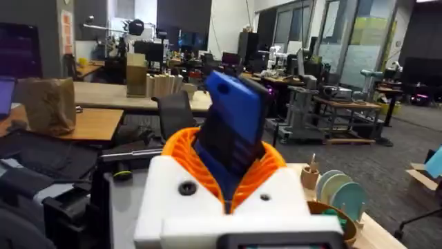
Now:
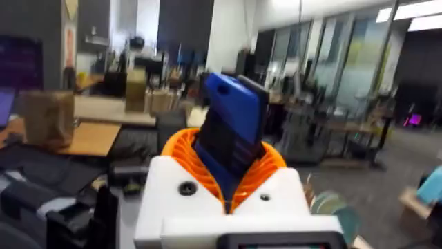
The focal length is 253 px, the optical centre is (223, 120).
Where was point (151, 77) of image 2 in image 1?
[152, 60]
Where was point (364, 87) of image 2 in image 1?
[370, 64]
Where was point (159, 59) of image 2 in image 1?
[159, 42]
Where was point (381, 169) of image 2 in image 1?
[387, 144]
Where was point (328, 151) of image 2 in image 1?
[333, 128]
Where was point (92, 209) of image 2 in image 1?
[89, 194]
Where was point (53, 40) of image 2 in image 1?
[50, 26]
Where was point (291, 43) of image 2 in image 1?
[294, 21]
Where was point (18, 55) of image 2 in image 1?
[14, 42]
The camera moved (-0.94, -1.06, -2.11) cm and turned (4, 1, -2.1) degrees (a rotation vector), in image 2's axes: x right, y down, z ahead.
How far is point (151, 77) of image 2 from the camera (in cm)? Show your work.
Match in image 1: (152, 60)
Lens distortion: small
Corrected for the turn = (152, 60) rotated by (-4, -1, 2.1) degrees = (150, 76)
Parallax in x = 150 - 151 = -1 px, too small to triangulate
Estimated depth ≈ 595.2 cm
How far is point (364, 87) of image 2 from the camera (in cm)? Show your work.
Match in image 1: (370, 64)
Lens distortion: small
Corrected for the turn = (370, 64) rotated by (-4, -1, 2.1) degrees = (364, 88)
Parallax in y = 88 - 87 = 1 px, too small to triangulate
Estimated depth ≈ 545.9 cm
